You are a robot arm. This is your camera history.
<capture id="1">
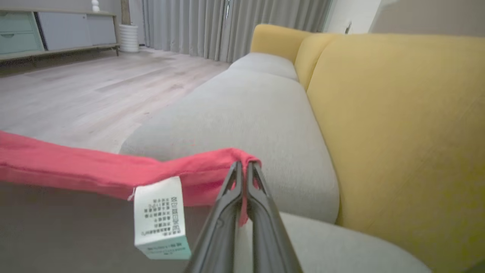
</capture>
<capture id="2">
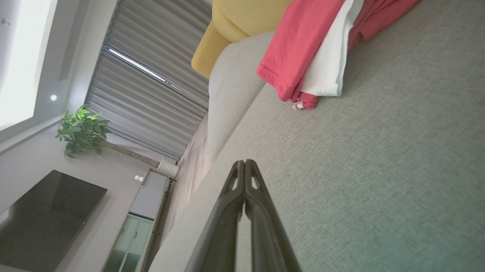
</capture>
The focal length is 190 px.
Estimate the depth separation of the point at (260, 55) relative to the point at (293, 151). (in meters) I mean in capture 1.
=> 1.50 metres
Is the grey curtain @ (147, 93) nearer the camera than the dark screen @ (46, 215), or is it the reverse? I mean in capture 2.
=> The dark screen
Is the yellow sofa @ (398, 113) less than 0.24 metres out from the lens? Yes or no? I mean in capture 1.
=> No
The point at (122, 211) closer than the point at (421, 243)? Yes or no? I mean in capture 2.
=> No
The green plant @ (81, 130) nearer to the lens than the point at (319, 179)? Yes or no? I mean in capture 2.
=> No
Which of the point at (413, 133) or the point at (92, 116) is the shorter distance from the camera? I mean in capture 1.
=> The point at (413, 133)
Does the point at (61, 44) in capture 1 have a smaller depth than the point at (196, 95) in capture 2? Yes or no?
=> Yes
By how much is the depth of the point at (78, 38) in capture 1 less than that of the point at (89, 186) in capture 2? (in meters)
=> 0.62 metres
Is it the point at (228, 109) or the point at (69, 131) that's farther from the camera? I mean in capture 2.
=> The point at (69, 131)
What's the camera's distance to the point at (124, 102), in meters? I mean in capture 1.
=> 1.34 metres
